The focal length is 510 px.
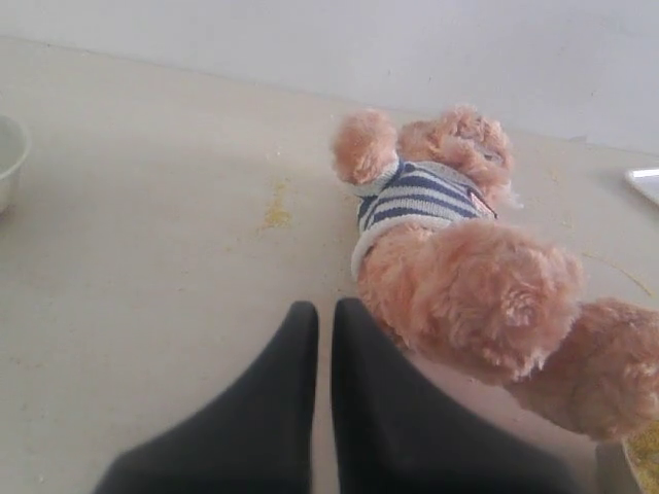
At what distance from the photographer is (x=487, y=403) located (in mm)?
318

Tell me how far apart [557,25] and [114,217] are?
542mm

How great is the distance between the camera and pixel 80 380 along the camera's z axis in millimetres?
286

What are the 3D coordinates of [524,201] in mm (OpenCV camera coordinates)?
(207, -24, 536)

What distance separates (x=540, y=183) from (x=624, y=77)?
0.204 metres

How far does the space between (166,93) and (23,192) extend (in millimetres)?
243

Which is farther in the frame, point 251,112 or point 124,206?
point 251,112

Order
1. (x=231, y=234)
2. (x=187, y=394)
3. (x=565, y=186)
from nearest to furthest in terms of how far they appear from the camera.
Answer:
1. (x=187, y=394)
2. (x=231, y=234)
3. (x=565, y=186)

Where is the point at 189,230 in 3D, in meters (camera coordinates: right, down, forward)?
(-0.111, 0.005, 0.409)

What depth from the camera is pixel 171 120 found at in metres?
0.554

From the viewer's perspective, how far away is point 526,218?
0.507 meters

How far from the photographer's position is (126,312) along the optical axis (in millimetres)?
331

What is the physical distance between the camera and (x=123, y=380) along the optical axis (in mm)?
290

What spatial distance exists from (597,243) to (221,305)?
362 mm

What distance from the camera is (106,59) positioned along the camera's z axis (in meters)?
0.664

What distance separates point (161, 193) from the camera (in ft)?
1.449

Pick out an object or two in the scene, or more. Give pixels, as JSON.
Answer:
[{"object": "teddy bear", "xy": [453, 279]}]

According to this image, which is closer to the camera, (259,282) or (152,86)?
(259,282)
